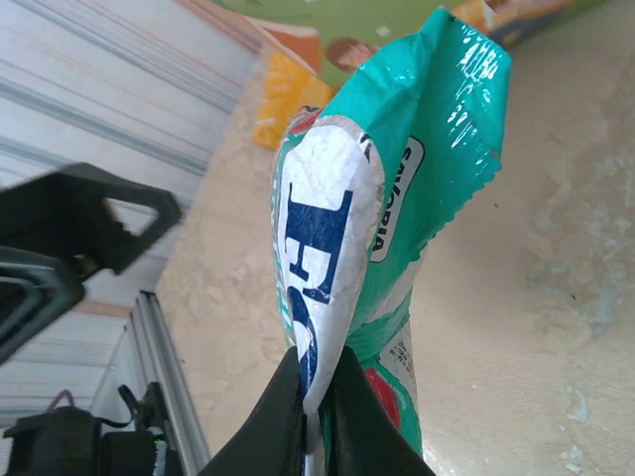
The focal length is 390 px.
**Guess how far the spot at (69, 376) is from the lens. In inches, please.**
Somewhere near 27.8 in.

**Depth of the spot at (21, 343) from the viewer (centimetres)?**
Roughly 15.6 cm.

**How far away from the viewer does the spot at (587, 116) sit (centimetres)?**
Approximately 20.4 cm.

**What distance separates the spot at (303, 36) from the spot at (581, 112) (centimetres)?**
Somewhere around 16.1 cm.

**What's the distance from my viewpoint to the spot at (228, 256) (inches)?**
I'd say 18.8 in.

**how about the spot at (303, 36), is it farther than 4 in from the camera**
yes

